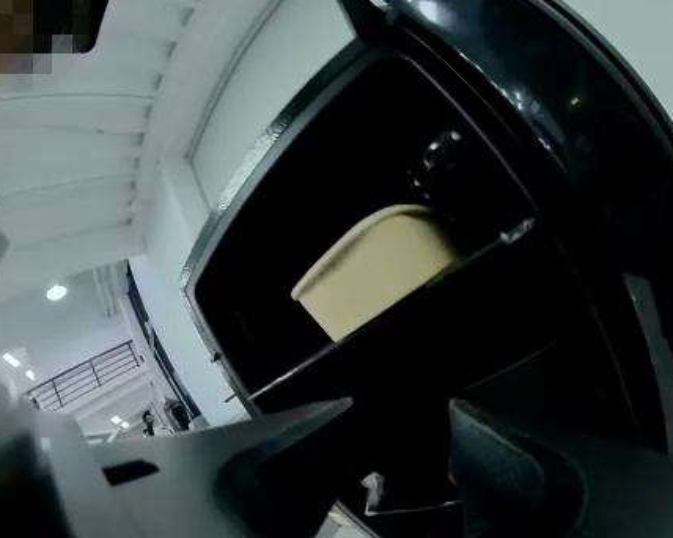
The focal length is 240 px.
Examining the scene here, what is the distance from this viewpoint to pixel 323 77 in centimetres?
15.9

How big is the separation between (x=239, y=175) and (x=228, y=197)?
0.025 meters

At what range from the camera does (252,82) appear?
4.064 feet

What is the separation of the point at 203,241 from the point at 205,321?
94 millimetres

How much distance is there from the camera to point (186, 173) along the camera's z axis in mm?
1754

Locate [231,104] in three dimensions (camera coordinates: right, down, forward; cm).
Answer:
(-71.4, -104.2, 138.4)

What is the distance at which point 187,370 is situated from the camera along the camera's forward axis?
2541 mm

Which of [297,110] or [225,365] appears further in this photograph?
[225,365]

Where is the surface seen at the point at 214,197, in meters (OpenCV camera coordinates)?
(-0.873, -0.502, 1.652)

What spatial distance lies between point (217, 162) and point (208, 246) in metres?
1.628

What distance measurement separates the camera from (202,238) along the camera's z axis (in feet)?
0.852

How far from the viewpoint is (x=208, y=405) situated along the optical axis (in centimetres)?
246.9

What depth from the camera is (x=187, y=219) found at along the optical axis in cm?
157.9

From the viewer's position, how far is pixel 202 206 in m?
1.689

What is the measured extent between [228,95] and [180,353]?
2.576 m
